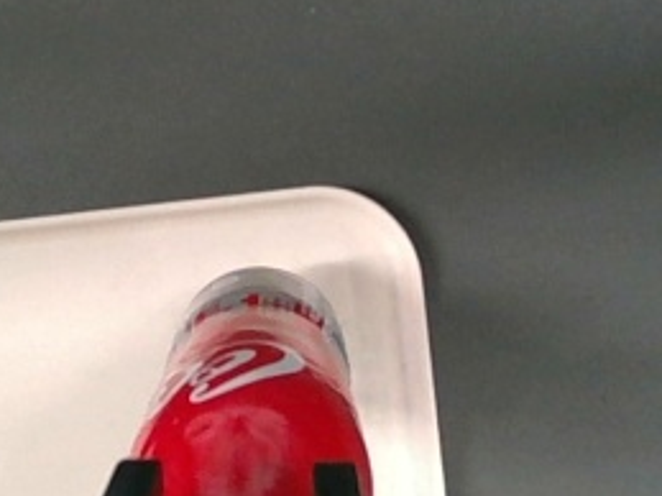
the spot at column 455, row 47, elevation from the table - 0.0 cm
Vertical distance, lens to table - 34.5 cm
